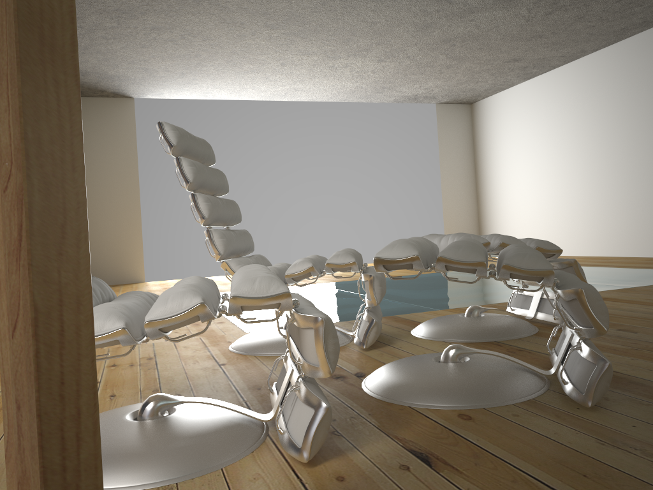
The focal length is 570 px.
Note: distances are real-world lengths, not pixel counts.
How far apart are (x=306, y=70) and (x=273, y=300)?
599cm

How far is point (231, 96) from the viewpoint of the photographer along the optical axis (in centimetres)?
776

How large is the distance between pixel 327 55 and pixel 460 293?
343cm

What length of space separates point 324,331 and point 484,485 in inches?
15.8

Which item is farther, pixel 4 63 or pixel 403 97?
pixel 403 97

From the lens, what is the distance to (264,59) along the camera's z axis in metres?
6.23

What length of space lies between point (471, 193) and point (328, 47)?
4160 millimetres

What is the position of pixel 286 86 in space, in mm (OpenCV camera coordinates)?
(-523, -1857, 7417)

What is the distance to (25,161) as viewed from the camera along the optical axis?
0.60 metres

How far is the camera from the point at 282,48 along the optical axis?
19.4 ft

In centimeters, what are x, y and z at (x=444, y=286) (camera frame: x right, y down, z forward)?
(93, 46, 446)

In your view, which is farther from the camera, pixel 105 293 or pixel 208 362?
pixel 208 362

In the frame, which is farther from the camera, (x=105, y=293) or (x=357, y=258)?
(x=357, y=258)

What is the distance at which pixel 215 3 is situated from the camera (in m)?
4.70

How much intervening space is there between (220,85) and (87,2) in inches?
107

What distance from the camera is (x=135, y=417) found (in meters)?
1.35

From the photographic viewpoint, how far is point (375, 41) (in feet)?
19.4

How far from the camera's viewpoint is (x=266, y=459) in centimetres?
119

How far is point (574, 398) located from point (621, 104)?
6046 mm

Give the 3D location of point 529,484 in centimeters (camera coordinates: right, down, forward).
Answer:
(36, 45, 100)

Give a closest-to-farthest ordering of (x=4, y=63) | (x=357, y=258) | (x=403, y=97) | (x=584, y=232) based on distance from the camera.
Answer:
(x=4, y=63), (x=357, y=258), (x=584, y=232), (x=403, y=97)

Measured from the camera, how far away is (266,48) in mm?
5902

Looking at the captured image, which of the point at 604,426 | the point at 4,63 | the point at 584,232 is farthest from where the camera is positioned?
the point at 584,232
